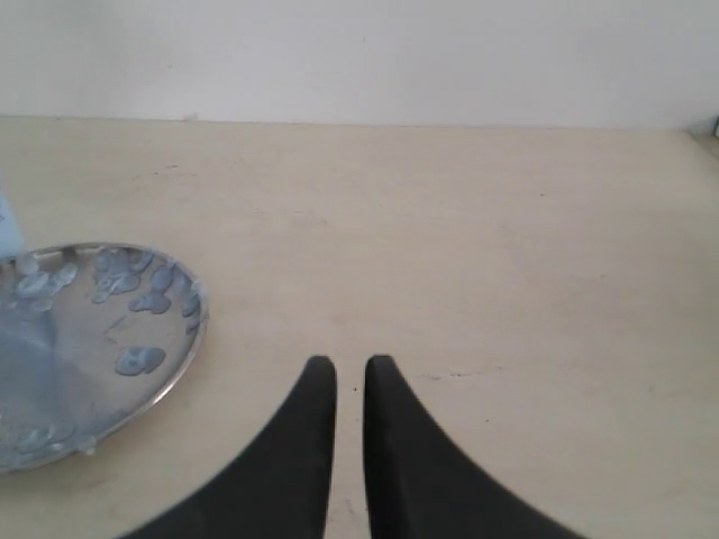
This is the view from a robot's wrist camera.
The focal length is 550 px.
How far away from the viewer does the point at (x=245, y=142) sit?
approx. 619 mm
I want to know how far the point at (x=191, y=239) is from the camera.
approx. 467 mm
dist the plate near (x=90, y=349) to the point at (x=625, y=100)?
approx. 588 mm
